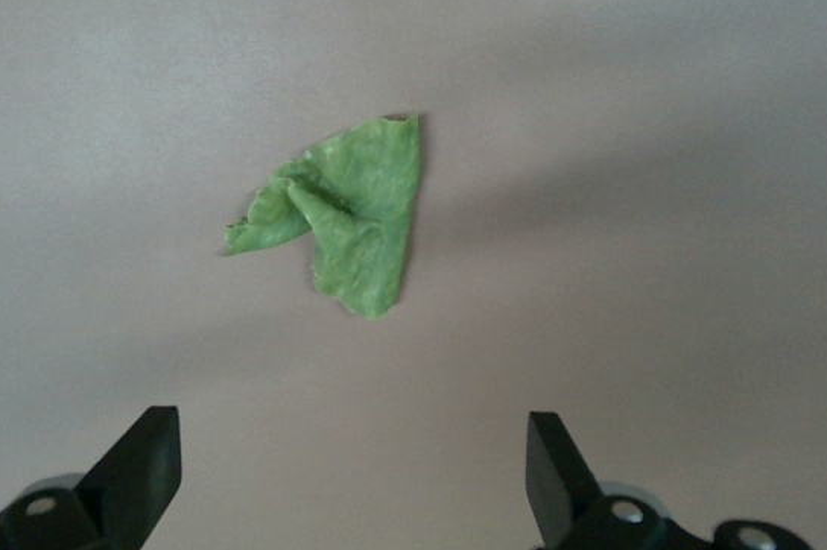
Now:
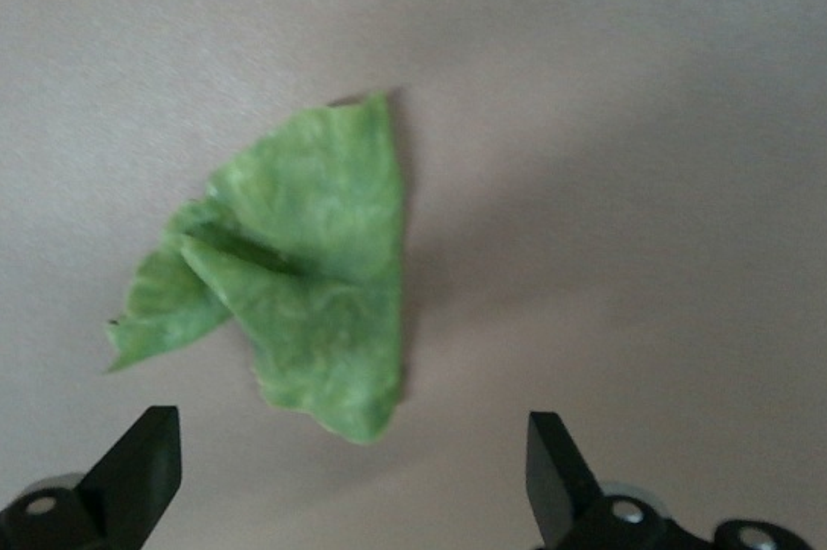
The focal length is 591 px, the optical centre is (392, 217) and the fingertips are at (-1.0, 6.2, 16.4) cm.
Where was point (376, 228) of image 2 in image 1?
[401, 192]
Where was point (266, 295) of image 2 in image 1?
[331, 221]
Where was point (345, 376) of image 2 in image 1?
[368, 277]
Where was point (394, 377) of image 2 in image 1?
[396, 282]
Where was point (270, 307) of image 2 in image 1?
[332, 228]
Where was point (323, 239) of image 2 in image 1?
[369, 193]
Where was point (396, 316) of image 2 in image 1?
[403, 246]
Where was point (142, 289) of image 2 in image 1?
[259, 206]
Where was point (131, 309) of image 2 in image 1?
[250, 217]
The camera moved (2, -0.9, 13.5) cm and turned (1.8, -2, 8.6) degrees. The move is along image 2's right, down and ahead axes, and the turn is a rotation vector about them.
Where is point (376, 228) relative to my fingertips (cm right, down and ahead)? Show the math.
Match in image 1: (401, 192)
Lens distortion: small
Corrected for the turn = (401, 192) rotated by (-1.8, 2, -8.6) degrees = (419, 208)
Shift in x = 419 − 376 = 43 px
Pixels from centre = 419 − 392 = 27 px
Depth = (focal length × move right − pixels from centre × move ahead) ÷ shift = (591 × 2 − 27 × 13.5) ÷ 43 = (1182 − 364.5) ÷ 43 = 817.5 ÷ 43 = 19.0 cm
Right of the camera = (x − centre x) × depth ÷ focal length = (376 − 392) × 19.0 ÷ 591 = -0.5 cm
Down from the camera = (y − centre y) × depth ÷ focal length = (228 − 217) × 19.0 ÷ 591 = 0.4 cm
From the fingertips = (right, down, depth) − fingertips = (-0.5, 0.4, 19.0) − (-1.0, 6.2, 16.4) = (0.5, -5.8, 2.6) cm
Between the fingers? no
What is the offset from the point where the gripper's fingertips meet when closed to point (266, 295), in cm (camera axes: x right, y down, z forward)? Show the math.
Match in image 1: (331, 221)
Lens distortion: small
Corrected for the turn = (331, 221) rotated by (-1.8, 2, -8.6) degrees = (354, 247)
Shift in x = 354 − 266 = 88 px
Pixels from centre = 354 − 392 = -38 px
Depth = (focal length × move right − pixels from centre × move ahead) ÷ shift = (591 × 2 − (-38) × 13.5) ÷ 88 = (1182 − (-513)) ÷ 88 = 1695 ÷ 88 = 19.3 cm
Right of the camera = (x − centre x) × depth ÷ focal length = (266 − 392) × 19.3 ÷ 591 = -4.1 cm
Down from the camera = (y − centre y) × depth ÷ focal length = (295 − 217) × 19.3 ÷ 591 = 2.5 cm
From the fingertips = (right, down, depth) − fingertips = (-4.1, 2.5, 19.3) − (-1.0, 6.2, 16.4) = (-3.1, -3.7, 2.9) cm
Between the fingers? no
